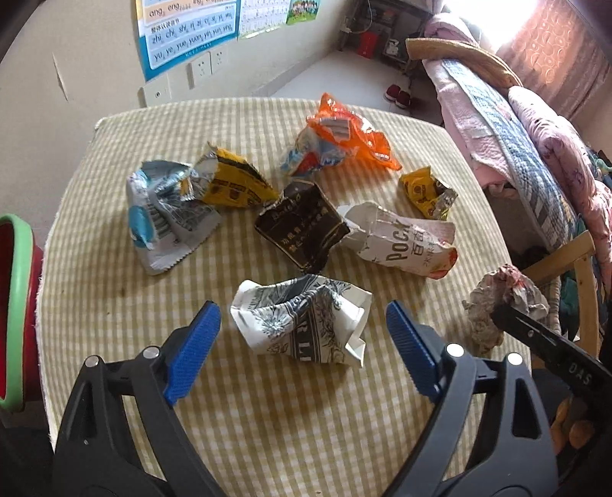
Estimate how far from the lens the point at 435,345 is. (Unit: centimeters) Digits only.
7.3
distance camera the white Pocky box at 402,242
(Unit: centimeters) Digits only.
15.5
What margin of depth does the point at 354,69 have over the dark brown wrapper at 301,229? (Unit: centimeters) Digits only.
124.4
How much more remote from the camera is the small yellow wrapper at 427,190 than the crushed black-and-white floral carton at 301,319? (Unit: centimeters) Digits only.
8.3
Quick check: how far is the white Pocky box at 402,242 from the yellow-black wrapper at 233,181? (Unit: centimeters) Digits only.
12.9
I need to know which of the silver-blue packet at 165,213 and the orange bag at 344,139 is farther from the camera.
orange bag
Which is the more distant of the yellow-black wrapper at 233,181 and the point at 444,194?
point at 444,194
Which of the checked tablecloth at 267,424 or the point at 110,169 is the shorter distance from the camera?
checked tablecloth at 267,424
